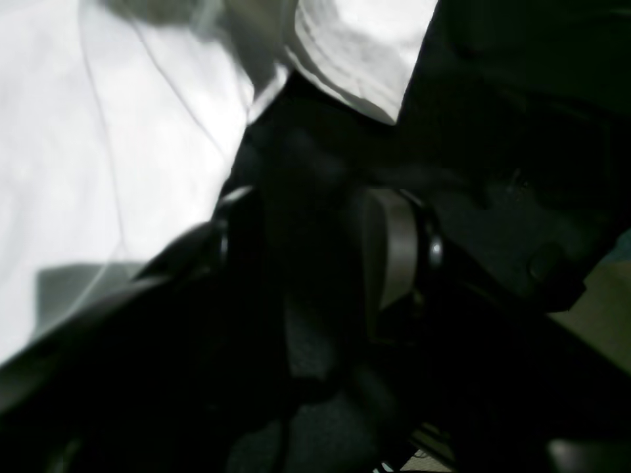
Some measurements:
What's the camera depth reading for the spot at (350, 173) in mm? 193
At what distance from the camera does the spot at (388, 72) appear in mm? 208
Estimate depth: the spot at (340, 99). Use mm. 201
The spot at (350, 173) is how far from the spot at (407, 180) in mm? 33
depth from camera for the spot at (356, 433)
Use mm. 163
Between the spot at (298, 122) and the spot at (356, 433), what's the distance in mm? 158
